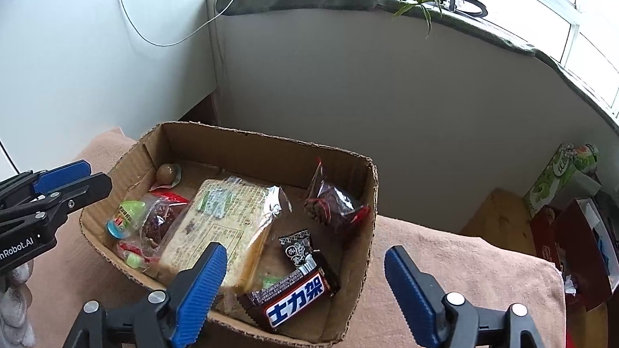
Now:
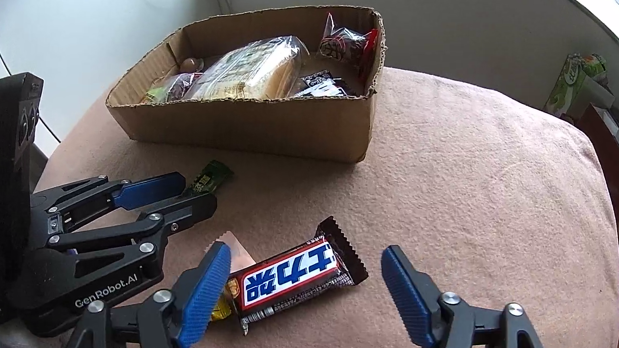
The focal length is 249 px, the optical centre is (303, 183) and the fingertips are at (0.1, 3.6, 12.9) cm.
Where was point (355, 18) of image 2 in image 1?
[348, 171]
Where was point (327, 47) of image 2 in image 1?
[311, 211]
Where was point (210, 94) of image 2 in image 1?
[185, 255]
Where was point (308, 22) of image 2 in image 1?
[295, 161]
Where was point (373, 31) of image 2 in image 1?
[364, 206]
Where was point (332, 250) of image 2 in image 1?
out of view
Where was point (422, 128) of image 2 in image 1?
[391, 307]
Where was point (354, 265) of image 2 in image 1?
out of view
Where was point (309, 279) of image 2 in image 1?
out of view
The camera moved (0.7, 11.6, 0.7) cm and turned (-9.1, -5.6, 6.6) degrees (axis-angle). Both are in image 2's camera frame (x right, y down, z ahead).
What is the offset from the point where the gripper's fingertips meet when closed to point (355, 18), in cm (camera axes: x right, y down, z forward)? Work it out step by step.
Match in image 1: (348, 171)
Lens distortion: too large to triangulate
Estimated depth ~ 21.9 cm
Right of the camera ~ 5.6 cm
Down from the camera ~ -17.5 cm
Offset = (right, down, depth) - fingertips = (5.6, -17.5, 21.9) - (0.1, 3.6, 12.9) = (5.5, -21.1, 9.0) cm
Between the fingers? no
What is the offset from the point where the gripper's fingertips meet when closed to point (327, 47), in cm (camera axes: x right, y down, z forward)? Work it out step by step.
Match in image 1: (311, 211)
Lens distortion: too large to triangulate
Estimated depth ~ 21.4 cm
Right of the camera ~ 2.3 cm
Down from the camera ~ -13.1 cm
Offset = (right, down, depth) - fingertips = (2.3, -13.1, 21.4) - (0.1, 3.6, 12.9) = (2.2, -16.7, 8.5) cm
Between the fingers? no
